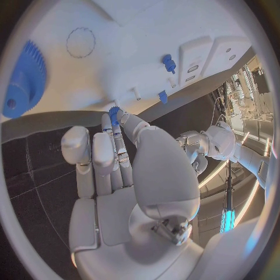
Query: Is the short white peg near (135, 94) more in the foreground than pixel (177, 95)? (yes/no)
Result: Yes
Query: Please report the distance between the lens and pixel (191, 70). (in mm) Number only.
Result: 109
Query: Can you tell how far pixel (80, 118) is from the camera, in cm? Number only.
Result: 13.4
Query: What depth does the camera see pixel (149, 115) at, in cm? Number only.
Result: 40.8
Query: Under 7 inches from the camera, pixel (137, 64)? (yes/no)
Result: Yes
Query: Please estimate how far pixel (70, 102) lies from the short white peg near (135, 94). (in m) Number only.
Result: 0.106
